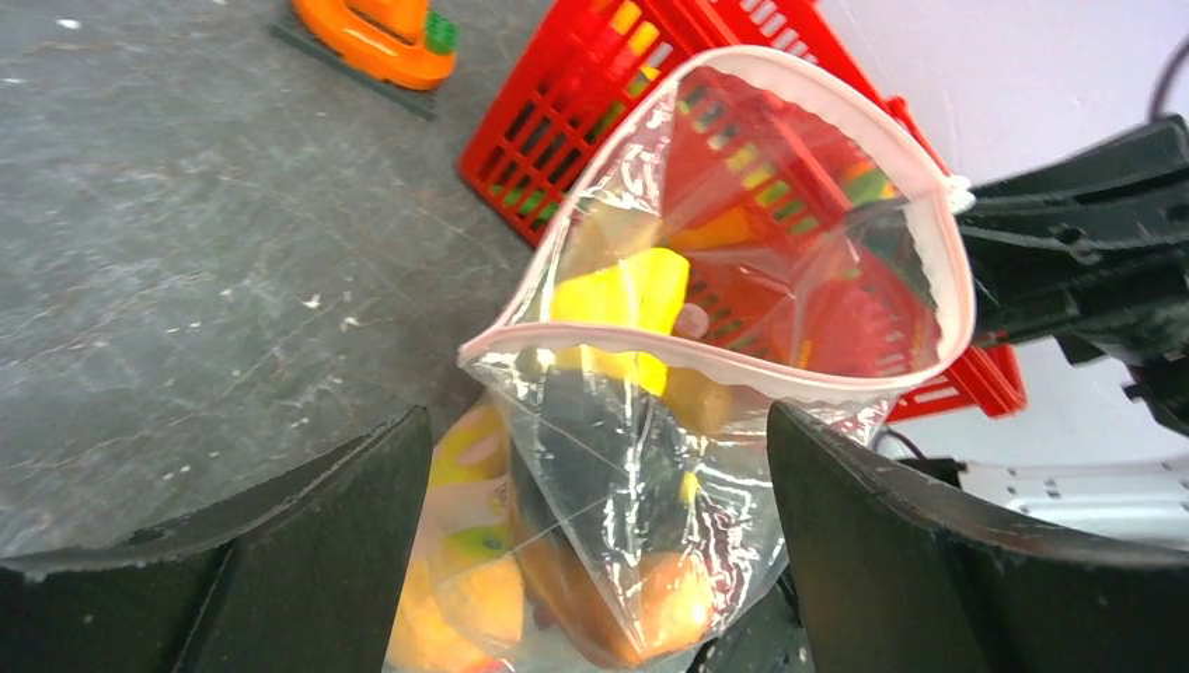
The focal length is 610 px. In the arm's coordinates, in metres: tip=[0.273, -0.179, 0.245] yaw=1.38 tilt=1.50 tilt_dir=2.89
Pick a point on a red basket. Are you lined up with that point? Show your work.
Red basket: pixel (609, 45)
Going straight down, the gripper lands at: (539, 447)
Error right in the picture: about 0.049 m
Error up in the picture: about 0.288 m
Picture right, in the arm's axes = (cos(yaw), sin(yaw)) = (cos(1.38), sin(1.38)) = (0.190, 0.982)
Picture up, in the arm's axes = (-sin(yaw), cos(yaw)) = (-0.982, 0.190)
Move = error right * picture right + error up * picture up = 0.049 * (0.190, 0.982) + 0.288 * (-0.982, 0.190) = (-0.274, 0.103) m
New position = tip + move = (0.273, -0.179) + (-0.274, 0.103) = (-0.001, -0.076) m
Length of the move = sqrt((-0.274)^2 + 0.103^2) = 0.293 m
Lined up (within 0.02 m)? 0.293 >= 0.02, so no
